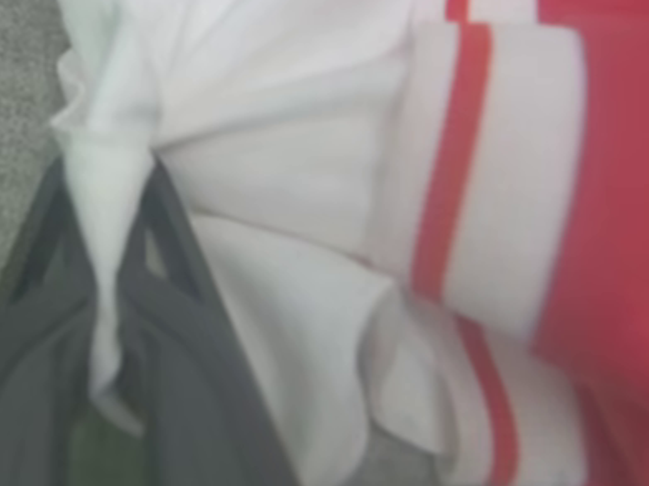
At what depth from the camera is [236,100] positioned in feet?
0.333

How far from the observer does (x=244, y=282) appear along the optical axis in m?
0.097

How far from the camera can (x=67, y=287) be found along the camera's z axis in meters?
0.076

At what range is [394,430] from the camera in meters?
0.113

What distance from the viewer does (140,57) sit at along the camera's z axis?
3.67 inches

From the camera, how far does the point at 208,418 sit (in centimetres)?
7.0

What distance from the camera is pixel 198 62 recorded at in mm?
102

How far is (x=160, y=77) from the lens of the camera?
9.8 centimetres

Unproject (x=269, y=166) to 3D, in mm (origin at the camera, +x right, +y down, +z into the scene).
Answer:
(-7, -9, 102)

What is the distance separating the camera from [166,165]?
3.91 inches
